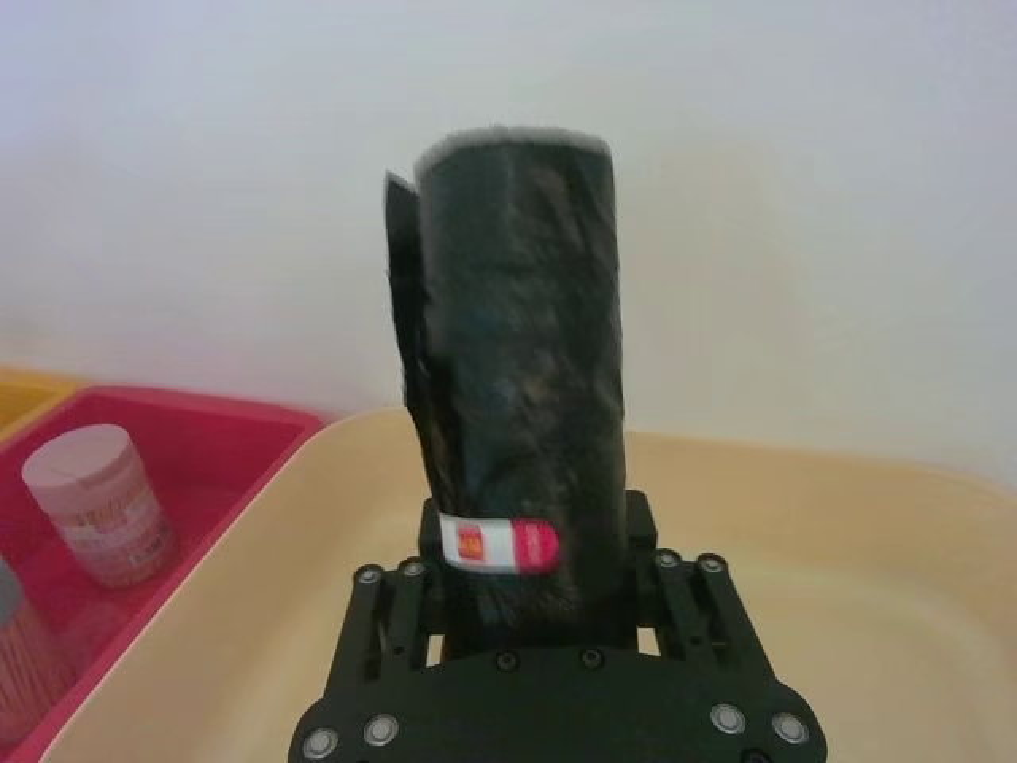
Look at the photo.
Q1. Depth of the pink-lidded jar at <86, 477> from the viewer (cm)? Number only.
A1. 30.6

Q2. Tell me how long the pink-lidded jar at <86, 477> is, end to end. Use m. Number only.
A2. 0.089

